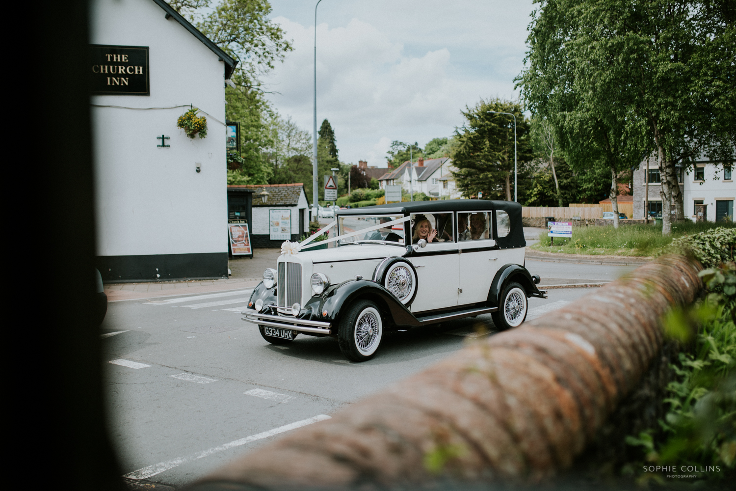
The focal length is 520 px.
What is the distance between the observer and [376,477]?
1.06m

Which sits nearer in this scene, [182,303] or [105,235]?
[182,303]

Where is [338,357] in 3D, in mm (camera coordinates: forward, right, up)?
(7141, -401, -1532)

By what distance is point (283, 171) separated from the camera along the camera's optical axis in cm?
5994

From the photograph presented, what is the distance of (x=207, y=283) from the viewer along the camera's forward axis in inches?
608

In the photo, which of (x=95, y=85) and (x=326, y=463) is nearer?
(x=326, y=463)

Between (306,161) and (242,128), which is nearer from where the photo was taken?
(242,128)

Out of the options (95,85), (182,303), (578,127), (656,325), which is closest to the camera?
(656,325)

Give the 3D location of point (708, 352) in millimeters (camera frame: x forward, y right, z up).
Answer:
(2924, 1915, -602)

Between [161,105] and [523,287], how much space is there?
1191cm

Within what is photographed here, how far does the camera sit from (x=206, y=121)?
51.3ft

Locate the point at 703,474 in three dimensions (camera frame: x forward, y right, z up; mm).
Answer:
(2090, 1349, -919)

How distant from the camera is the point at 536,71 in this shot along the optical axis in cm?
2933

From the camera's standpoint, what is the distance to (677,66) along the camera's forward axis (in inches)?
780

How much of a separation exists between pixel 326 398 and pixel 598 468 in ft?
13.2

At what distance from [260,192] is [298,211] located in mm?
2294

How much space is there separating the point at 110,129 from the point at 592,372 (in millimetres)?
16182

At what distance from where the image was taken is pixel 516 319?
8805 mm

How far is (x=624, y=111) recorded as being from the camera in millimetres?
22547

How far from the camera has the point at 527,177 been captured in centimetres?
5781

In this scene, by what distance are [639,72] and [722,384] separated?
23.6 m

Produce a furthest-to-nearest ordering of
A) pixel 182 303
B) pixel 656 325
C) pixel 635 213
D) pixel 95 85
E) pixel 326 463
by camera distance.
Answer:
1. pixel 635 213
2. pixel 95 85
3. pixel 182 303
4. pixel 656 325
5. pixel 326 463

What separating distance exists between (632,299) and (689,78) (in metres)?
22.3
